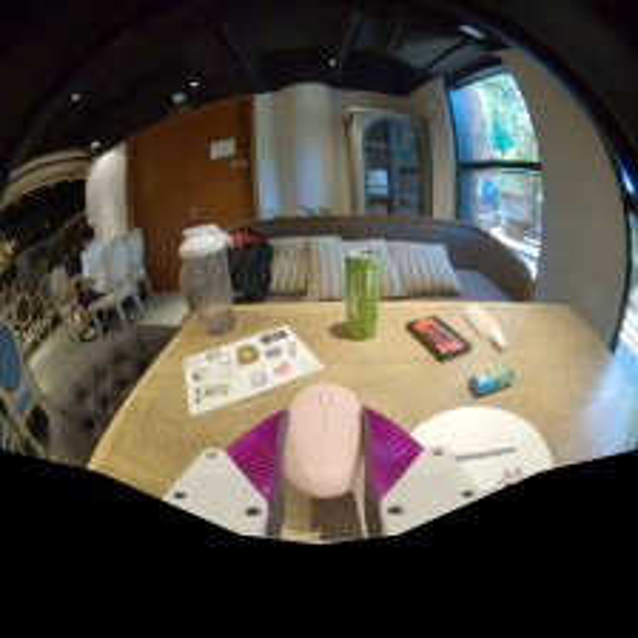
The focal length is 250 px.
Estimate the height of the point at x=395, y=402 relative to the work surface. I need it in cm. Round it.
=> 0
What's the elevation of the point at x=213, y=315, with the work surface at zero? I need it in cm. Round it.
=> 5
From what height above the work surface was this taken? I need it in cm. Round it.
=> 25
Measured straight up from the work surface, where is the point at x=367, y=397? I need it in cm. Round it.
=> 0
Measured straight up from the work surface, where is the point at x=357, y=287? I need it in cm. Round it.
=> 10
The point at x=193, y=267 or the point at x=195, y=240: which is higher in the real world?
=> point at x=195, y=240
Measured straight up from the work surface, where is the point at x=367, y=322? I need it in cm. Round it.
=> 3
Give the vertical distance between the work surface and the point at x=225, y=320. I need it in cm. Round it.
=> 3
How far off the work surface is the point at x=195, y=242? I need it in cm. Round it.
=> 19
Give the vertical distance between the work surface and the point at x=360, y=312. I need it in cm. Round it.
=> 5
